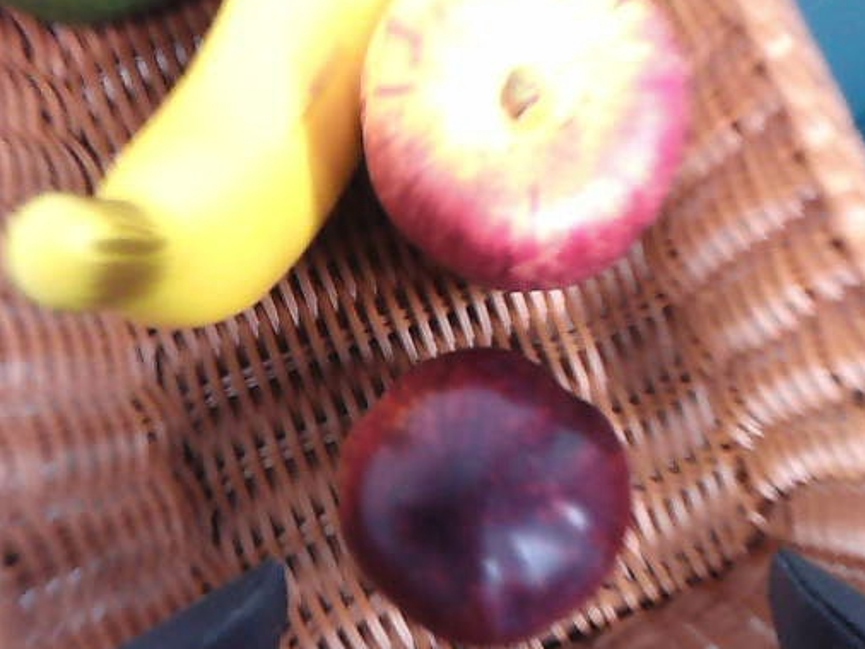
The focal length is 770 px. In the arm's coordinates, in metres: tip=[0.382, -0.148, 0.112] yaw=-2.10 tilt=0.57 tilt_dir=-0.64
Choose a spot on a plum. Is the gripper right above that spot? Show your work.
Plum: pixel (482, 494)
Spot straight below the gripper: (531, 574)
Gap right in the picture: about -0.009 m
Gap up in the picture: about 0.015 m
Picture right, in the arm's axes = (cos(yaw), sin(yaw)) = (cos(-2.10), sin(-2.10)) = (-0.505, -0.863)
Picture up, in the arm's axes = (-sin(yaw), cos(yaw)) = (0.863, -0.505)
Move = gap right * picture right + gap up * picture up = -0.009 * (-0.505, -0.863) + 0.015 * (0.863, -0.505) = (0.017, 0.000) m
New position = tip + move = (0.382, -0.148) + (0.017, 0.000) = (0.399, -0.148) m
Distance to move = sqrt(0.017^2 + 0.000^2) = 0.017 m
Lined up (within 0.02 m)? 0.017 < 0.02, so yes
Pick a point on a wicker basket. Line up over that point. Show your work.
Wicker basket: pixel (860, 371)
Spot straight below the gripper: (531, 574)
Gap right in the picture: about 0.073 m
Gap up in the picture: about 0.042 m
Picture right, in the arm's axes = (cos(yaw), sin(yaw)) = (cos(-2.10), sin(-2.10)) = (-0.505, -0.863)
Picture up, in the arm's axes = (-sin(yaw), cos(yaw)) = (0.863, -0.505)
Move = gap right * picture right + gap up * picture up = 0.073 * (-0.505, -0.863) + 0.042 * (0.863, -0.505) = (-0.001, -0.084) m
New position = tip + move = (0.382, -0.148) + (-0.001, -0.084) = (0.381, -0.232) m
Distance to move = sqrt((-0.001)^2 + (-0.084)^2) = 0.084 m
Lined up already (within 0.02 m)? 0.084 >= 0.02, so no
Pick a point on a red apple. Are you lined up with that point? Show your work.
Red apple: pixel (522, 123)
Spot straight below the gripper: (531, 574)
Gap right in the picture: about -0.001 m
Gap up in the picture: about 0.084 m
Picture right, in the arm's axes = (cos(yaw), sin(yaw)) = (cos(-2.10), sin(-2.10)) = (-0.505, -0.863)
Picture up, in the arm's axes = (-sin(yaw), cos(yaw)) = (0.863, -0.505)
Move = gap right * picture right + gap up * picture up = -0.001 * (-0.505, -0.863) + 0.084 * (0.863, -0.505) = (0.073, -0.042) m
New position = tip + move = (0.382, -0.148) + (0.073, -0.042) = (0.455, -0.190) m
Distance to move = sqrt(0.073^2 + (-0.042)^2) = 0.084 m
Lined up (within 0.02 m)? 0.084 >= 0.02, so no
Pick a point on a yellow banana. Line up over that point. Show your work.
Yellow banana: pixel (211, 169)
Spot straight below the gripper: (531, 574)
Gap right in the picture: about -0.058 m
Gap up in the picture: about 0.074 m
Picture right, in the arm's axes = (cos(yaw), sin(yaw)) = (cos(-2.10), sin(-2.10)) = (-0.505, -0.863)
Picture up, in the arm's axes = (-sin(yaw), cos(yaw)) = (0.863, -0.505)
Move = gap right * picture right + gap up * picture up = -0.058 * (-0.505, -0.863) + 0.074 * (0.863, -0.505) = (0.093, 0.013) m
New position = tip + move = (0.382, -0.148) + (0.093, 0.013) = (0.475, -0.135) m
Distance to move = sqrt(0.093^2 + 0.013^2) = 0.094 m
Lined up already (within 0.02 m)? 0.094 >= 0.02, so no
